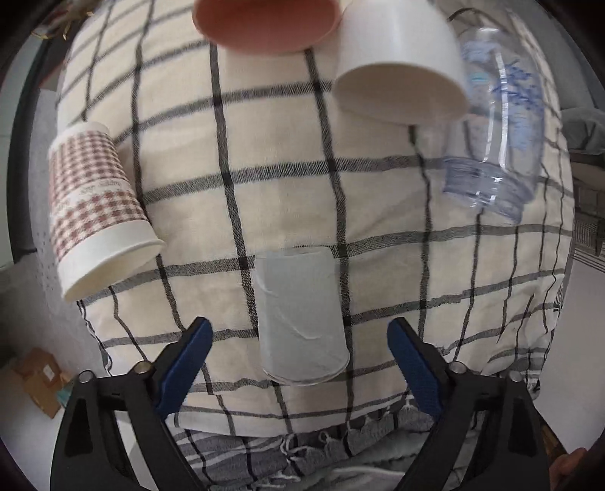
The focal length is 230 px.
<question>distance from the small translucent cup @ 301,317 to the white cup @ 401,72?
a. 54 millimetres
b. 112 millimetres
c. 26 millimetres</question>
<answer>b</answer>
<question>Planning a pinch grasp on the small translucent cup @ 301,317: how wide is it?
a. 39 millimetres
b. 19 millimetres</question>
<answer>a</answer>
<question>Tell me the distance from the camera to the checked cloth.
a. 135 millimetres
b. 70 millimetres</question>
<answer>a</answer>
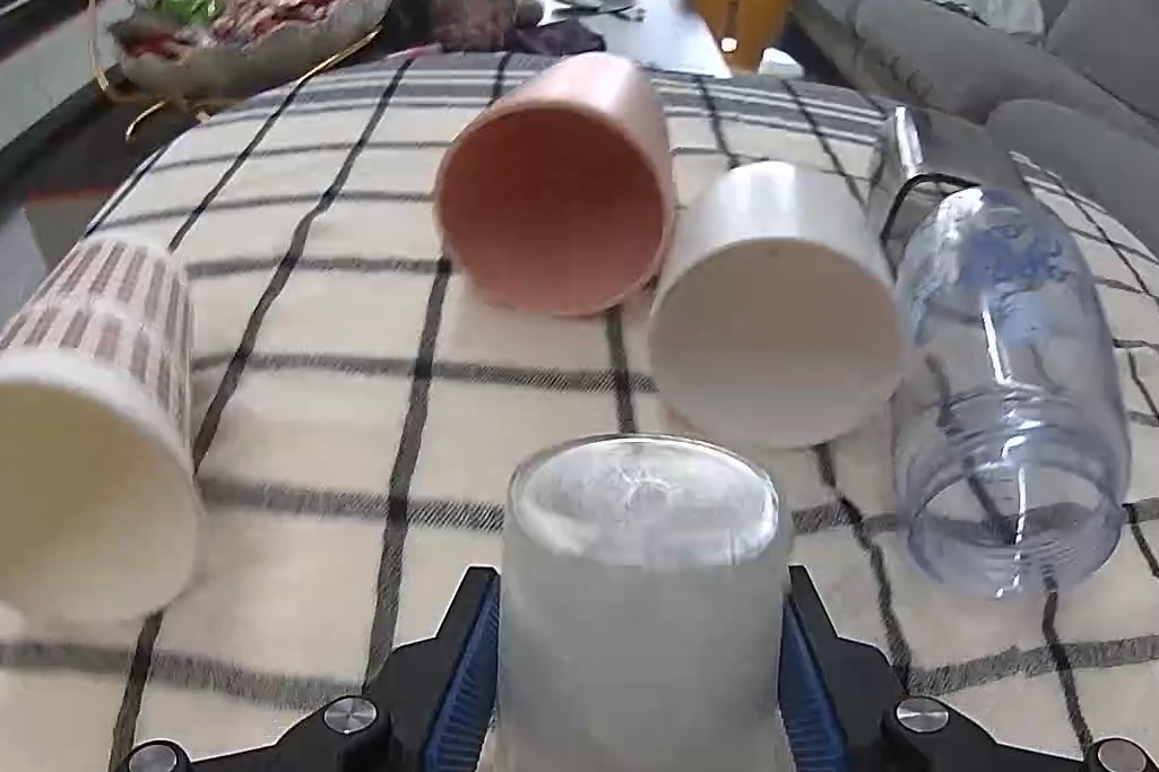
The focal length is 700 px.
<question>distance from the checked cloth @ 327,379 to the pink cup @ 556,185?
a. 91 millimetres
b. 181 millimetres</question>
<answer>a</answer>
<question>Planning a pinch grasp on the white cup @ 773,311: how wide is it?
a. 32 millimetres
b. 61 millimetres</question>
<answer>b</answer>
<question>Tell me the distance from the camera to the checked cloth.
a. 191 millimetres
b. 68 millimetres
c. 114 millimetres</question>
<answer>a</answer>
